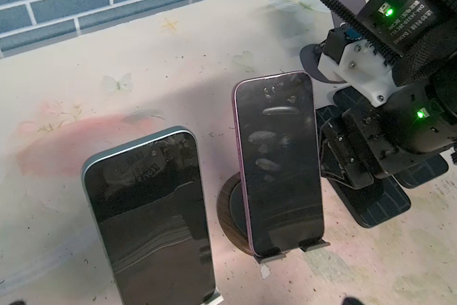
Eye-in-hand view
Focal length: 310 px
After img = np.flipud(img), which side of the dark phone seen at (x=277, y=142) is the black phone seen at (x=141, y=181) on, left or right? Left
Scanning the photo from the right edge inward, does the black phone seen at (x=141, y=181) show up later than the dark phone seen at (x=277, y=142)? Yes
